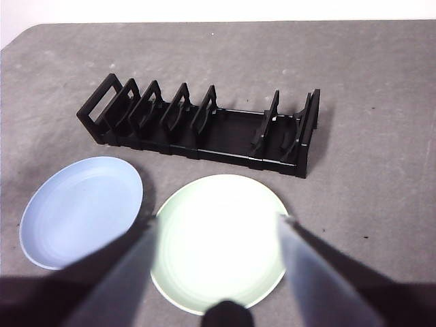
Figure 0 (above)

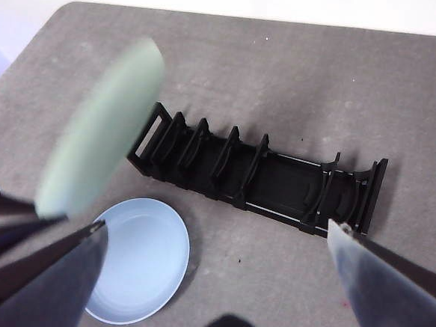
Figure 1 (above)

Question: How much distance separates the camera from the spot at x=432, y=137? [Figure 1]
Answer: approx. 540 millimeters

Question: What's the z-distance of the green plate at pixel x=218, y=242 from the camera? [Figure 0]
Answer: approx. 432 millimeters

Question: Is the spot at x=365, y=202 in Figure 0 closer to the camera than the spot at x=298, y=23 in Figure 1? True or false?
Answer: true

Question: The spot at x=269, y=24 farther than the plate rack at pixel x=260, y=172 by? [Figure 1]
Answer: approx. 173 millimeters

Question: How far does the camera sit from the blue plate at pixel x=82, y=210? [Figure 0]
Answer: approx. 507 millimeters

